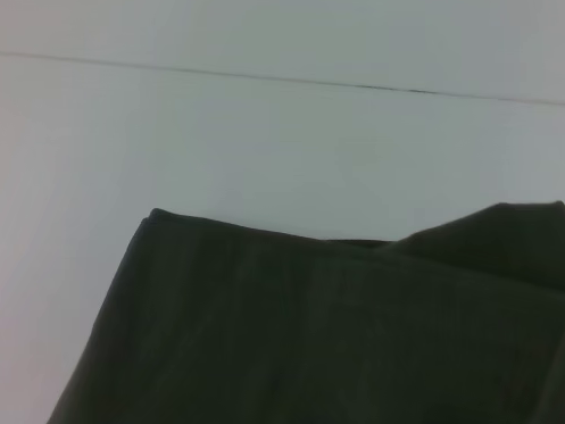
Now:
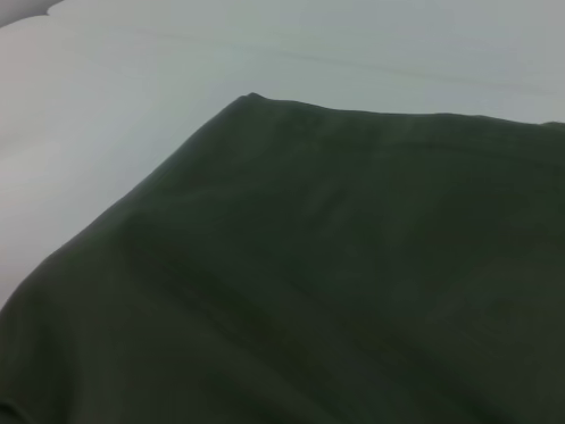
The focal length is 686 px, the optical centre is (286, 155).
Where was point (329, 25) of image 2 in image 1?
[215, 14]
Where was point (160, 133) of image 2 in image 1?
[70, 235]
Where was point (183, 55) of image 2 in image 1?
[65, 92]
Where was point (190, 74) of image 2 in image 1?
[80, 126]
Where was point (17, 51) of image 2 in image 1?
out of view
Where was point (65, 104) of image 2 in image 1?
out of view
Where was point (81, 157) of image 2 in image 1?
out of view
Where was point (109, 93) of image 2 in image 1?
out of view
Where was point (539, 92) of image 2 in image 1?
[469, 97]
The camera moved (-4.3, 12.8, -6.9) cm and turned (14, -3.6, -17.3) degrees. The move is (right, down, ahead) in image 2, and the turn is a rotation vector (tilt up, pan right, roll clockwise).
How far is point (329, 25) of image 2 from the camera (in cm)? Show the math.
Same point in image 1: (215, 14)
Lens distortion: small
Corrected for the turn = (215, 14) rotated by (-14, 3.6, 17.3) degrees = (278, 173)
Disparity in y = 173 - 25 = 148 px
Pixels from centre = 173 - 155 = 18 px
Depth = (focal length · move down - pixels from centre · move ahead) / disparity = (686 · 12.8 - 18 · (-6.9)) / 148 = (8780.8 - (-124.2)) / 148 = 8905 / 148 = 60.2 cm
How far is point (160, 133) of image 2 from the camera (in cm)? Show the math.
Same point in image 1: (70, 235)
Lens distortion: small
Corrected for the turn = (70, 235) rotated by (-14, 3.6, 17.3) degrees = (67, 342)
Disparity in y = 342 - 133 = 209 px
Pixels from centre = 342 - 155 = 187 px
Depth = (focal length · move down - pixels from centre · move ahead) / disparity = (686 · 12.8 - 187 · (-6.9)) / 209 = (8780.8 - (-1290.3)) / 209 = 10071.1 / 209 = 48.2 cm
